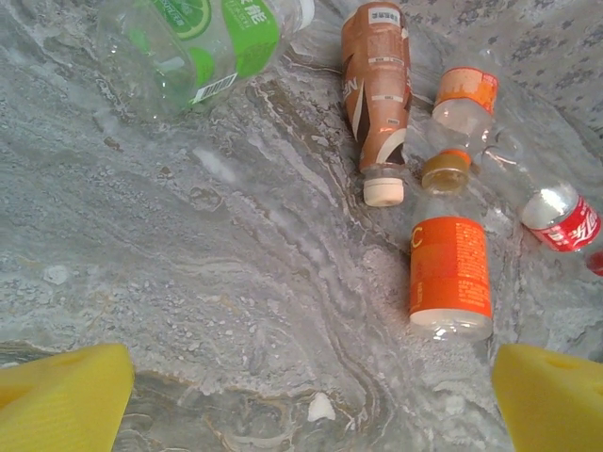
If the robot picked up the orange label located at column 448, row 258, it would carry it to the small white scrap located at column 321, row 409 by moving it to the left in the frame.
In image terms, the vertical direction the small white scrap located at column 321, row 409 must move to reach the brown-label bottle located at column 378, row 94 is up.
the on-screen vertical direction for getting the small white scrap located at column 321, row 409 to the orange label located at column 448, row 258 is up
